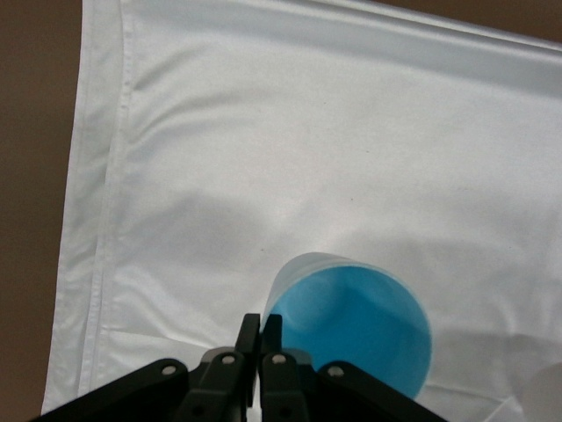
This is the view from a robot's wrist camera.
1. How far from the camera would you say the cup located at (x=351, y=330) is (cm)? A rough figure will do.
22
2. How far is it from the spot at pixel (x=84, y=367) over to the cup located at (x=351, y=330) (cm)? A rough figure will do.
33
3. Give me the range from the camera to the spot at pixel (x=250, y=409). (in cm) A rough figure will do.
16
